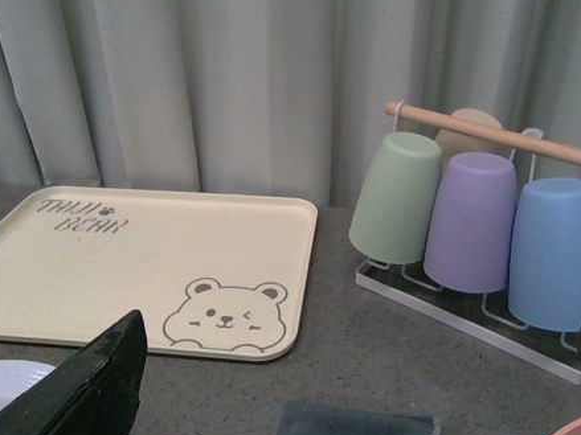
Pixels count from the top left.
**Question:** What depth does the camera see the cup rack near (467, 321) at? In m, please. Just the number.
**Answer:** 0.484

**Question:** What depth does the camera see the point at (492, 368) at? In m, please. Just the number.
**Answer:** 0.448

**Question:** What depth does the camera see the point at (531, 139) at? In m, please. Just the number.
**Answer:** 0.442

